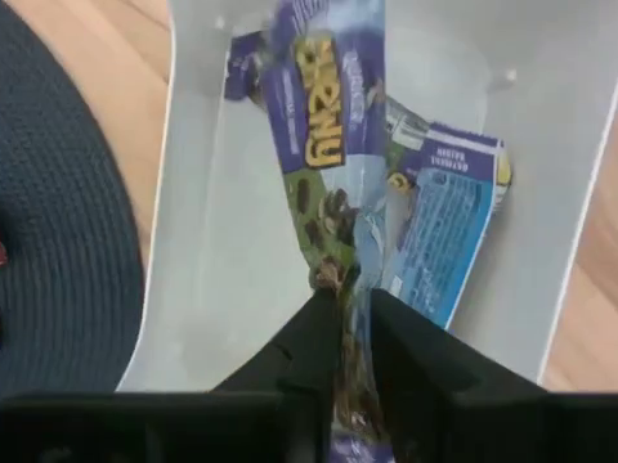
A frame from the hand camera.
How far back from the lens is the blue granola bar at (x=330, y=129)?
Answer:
4.2 in
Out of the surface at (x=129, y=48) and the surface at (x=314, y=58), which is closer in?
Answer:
the surface at (x=314, y=58)
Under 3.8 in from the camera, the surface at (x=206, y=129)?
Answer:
no
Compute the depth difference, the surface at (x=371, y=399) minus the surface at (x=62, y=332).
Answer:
-4.8 in
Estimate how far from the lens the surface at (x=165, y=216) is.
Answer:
8.1 in
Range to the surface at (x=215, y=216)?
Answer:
8.1 in
